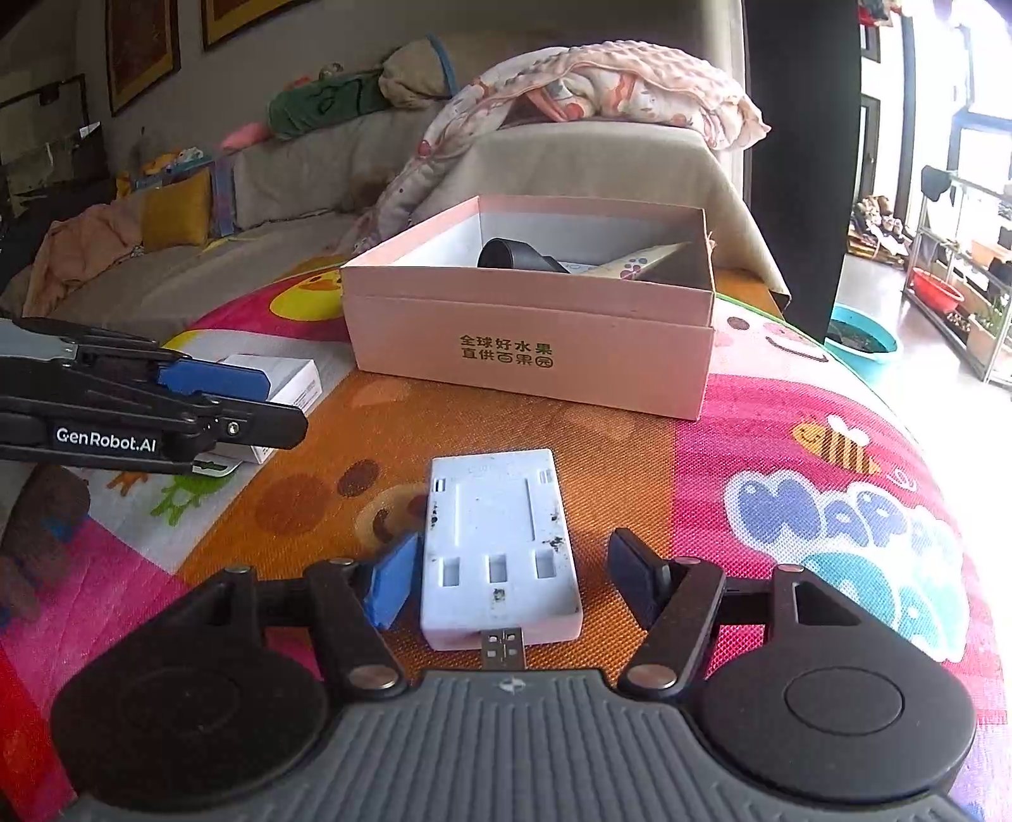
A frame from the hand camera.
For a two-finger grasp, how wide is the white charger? 2 in.
